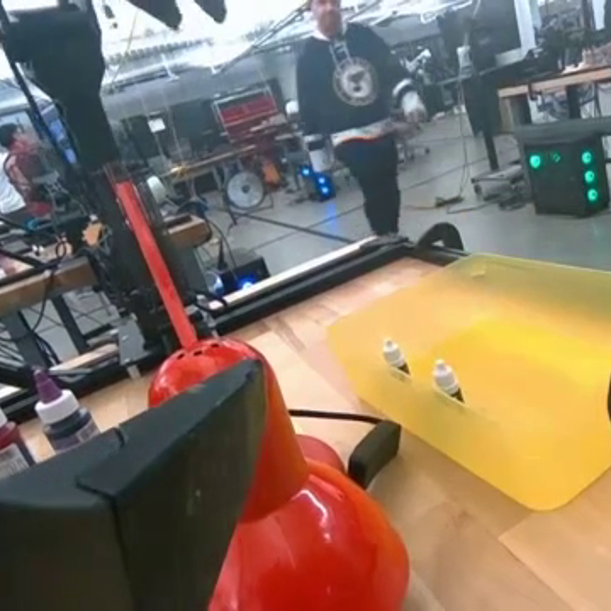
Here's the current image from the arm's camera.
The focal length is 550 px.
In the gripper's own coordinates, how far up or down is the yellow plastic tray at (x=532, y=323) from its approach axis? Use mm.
138 mm down
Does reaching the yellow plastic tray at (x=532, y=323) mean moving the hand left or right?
right
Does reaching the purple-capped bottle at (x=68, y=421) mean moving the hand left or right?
left
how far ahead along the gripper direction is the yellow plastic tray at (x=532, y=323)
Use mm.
380 mm
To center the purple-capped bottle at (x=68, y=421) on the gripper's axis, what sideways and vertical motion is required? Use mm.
263 mm left; 179 mm down
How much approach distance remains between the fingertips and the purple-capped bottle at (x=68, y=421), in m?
0.274 m
